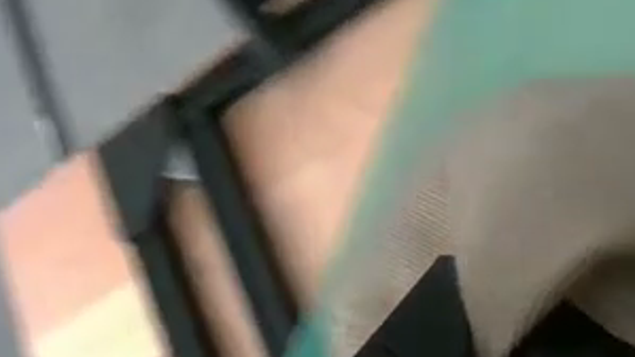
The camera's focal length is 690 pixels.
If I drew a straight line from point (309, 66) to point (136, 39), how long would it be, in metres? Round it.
approx. 1.36 metres
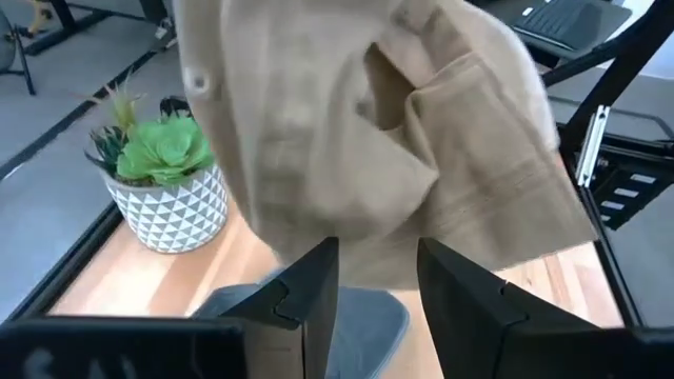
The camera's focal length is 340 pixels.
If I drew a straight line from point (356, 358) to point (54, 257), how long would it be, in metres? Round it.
approx. 1.47 metres
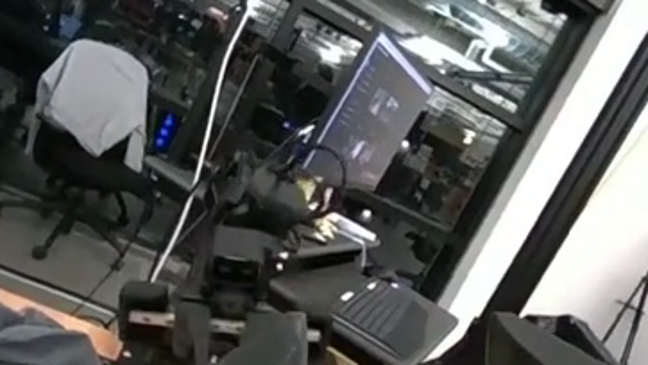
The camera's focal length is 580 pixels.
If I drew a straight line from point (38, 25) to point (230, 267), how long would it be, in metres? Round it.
approx. 3.34 metres
